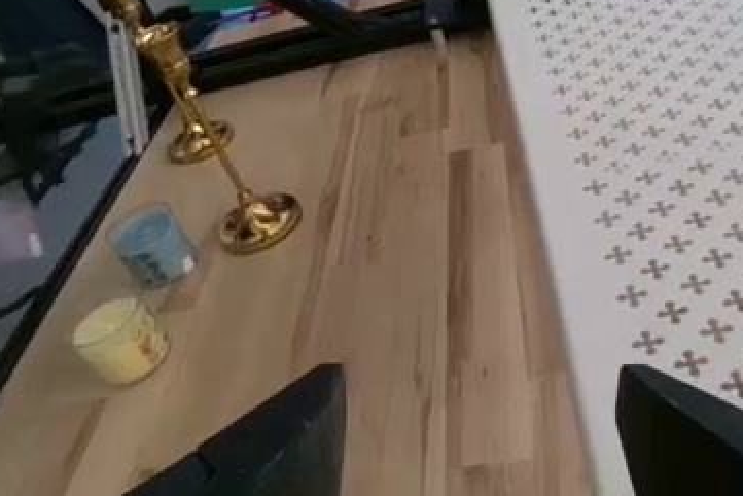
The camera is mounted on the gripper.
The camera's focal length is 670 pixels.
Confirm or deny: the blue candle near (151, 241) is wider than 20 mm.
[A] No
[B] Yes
[B]
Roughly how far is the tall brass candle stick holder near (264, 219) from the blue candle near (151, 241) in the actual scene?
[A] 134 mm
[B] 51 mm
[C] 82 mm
[C]
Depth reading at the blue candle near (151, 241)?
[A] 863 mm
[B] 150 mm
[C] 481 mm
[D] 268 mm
[C]
